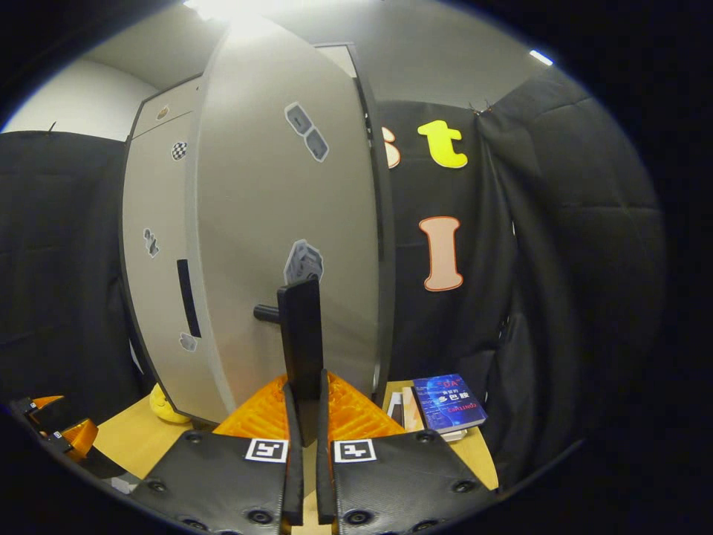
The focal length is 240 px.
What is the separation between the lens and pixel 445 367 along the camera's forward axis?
3.234ft

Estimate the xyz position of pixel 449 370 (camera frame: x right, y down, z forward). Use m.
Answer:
(0.468, 0.539, 0.984)

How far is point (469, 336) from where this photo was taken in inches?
37.73

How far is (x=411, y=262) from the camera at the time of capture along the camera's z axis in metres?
0.941

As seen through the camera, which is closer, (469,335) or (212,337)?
(212,337)

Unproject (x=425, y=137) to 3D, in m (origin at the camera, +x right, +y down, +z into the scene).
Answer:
(0.333, -0.635, 0.871)

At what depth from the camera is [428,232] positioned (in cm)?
92.5

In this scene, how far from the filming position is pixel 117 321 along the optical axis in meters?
0.712

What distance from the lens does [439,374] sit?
3.247ft

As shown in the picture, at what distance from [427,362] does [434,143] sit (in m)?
1.090

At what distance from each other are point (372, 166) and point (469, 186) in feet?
2.589

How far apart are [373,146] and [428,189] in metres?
0.691

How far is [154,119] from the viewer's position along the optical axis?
274 mm

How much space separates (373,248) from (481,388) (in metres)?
1.077

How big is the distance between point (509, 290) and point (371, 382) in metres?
0.814

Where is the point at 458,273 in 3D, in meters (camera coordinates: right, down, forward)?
(0.430, 0.024, 0.937)

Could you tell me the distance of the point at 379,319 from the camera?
33.5cm

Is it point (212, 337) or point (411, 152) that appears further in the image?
point (411, 152)

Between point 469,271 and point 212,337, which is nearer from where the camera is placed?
point 212,337

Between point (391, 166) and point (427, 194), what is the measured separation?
19.3 centimetres

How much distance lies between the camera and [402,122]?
867mm
